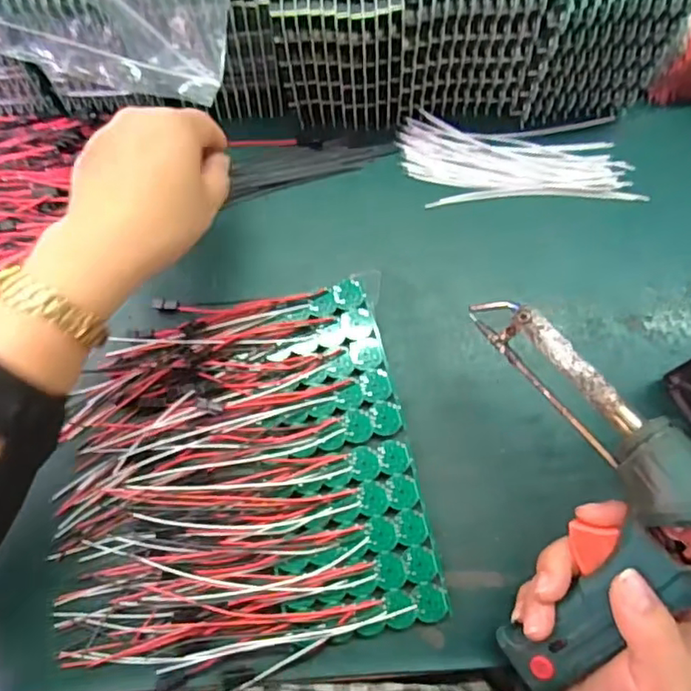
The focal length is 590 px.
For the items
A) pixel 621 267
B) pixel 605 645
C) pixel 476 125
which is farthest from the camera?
pixel 476 125

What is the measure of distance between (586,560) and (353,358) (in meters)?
0.177

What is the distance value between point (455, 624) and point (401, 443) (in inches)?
4.33

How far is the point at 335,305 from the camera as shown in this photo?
1.313ft

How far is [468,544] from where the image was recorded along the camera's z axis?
1.171 ft

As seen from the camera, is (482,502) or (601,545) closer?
(601,545)

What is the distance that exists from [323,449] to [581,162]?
0.276 metres

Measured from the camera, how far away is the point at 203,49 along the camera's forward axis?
363 mm

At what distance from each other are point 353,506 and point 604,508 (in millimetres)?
136

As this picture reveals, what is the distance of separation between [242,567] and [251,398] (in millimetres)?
104

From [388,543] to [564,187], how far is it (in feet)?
0.910

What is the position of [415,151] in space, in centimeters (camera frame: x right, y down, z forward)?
(4.9, -13.6, 44.9)

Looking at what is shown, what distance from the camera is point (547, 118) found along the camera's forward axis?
460 millimetres

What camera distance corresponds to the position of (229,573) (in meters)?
0.332

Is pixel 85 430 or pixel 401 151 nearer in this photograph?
pixel 85 430

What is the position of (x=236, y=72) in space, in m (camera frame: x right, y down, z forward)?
(-0.076, -0.185, 0.425)

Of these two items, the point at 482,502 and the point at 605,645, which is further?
the point at 482,502

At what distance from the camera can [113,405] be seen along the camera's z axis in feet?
1.223

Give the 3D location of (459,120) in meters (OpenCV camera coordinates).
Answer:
(0.082, -0.162, 0.466)

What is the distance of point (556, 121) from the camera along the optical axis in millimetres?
464

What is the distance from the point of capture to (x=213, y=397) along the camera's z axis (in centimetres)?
36.3

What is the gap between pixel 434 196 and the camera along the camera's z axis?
44.0cm

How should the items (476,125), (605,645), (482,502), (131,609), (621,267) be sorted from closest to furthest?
(605,645), (131,609), (482,502), (621,267), (476,125)
